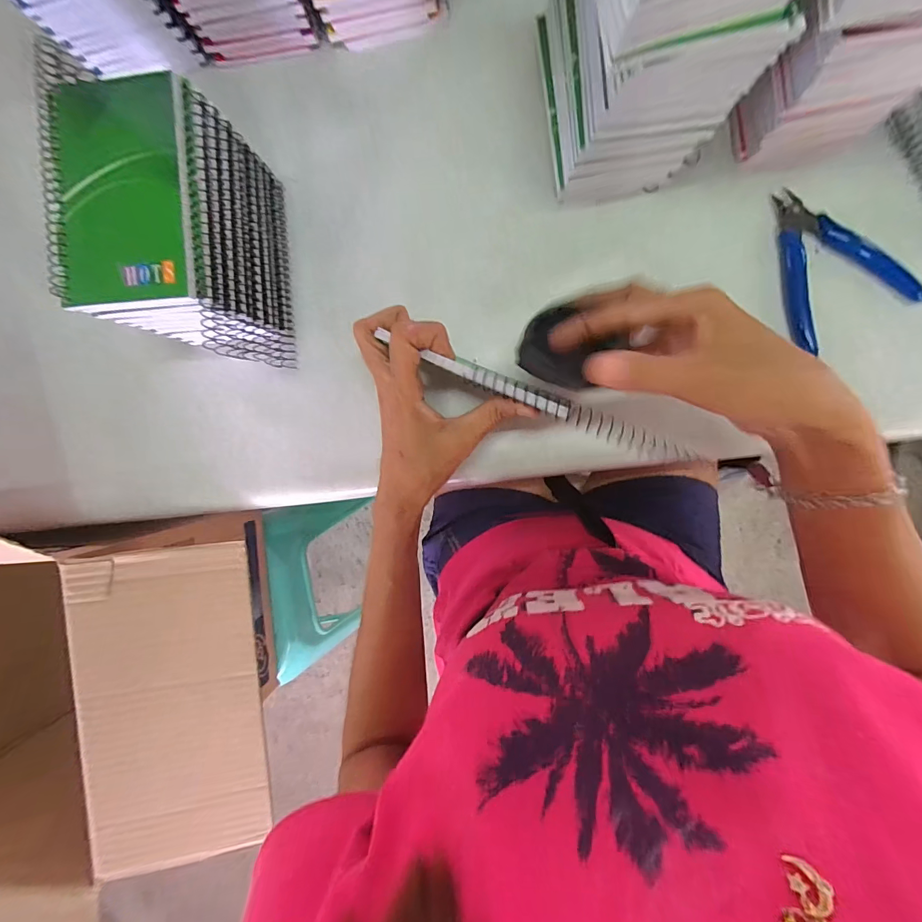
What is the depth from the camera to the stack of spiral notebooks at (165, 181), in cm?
29.7
